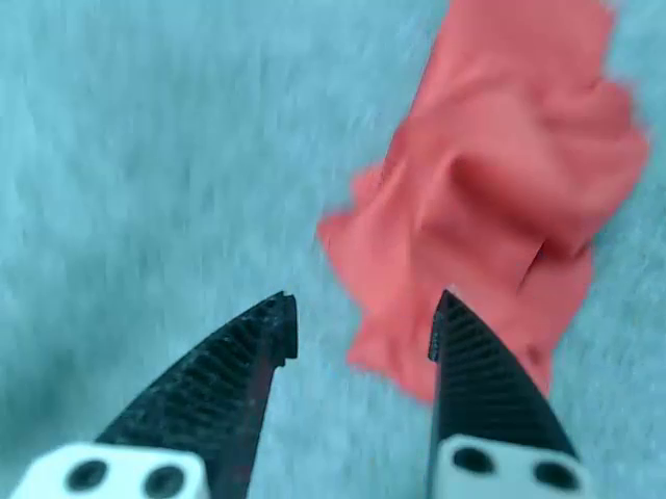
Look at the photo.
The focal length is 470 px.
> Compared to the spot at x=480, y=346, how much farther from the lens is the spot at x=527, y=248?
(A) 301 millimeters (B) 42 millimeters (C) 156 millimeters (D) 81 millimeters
(C)
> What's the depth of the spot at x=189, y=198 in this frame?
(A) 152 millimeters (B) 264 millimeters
(B)
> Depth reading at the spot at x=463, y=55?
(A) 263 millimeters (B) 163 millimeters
(A)
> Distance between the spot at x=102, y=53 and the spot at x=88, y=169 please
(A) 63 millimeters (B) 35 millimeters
(A)
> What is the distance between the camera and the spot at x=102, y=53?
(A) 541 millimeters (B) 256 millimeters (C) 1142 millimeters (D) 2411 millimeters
(B)
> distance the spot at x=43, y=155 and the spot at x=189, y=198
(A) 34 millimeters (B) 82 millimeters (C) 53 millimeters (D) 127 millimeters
(B)
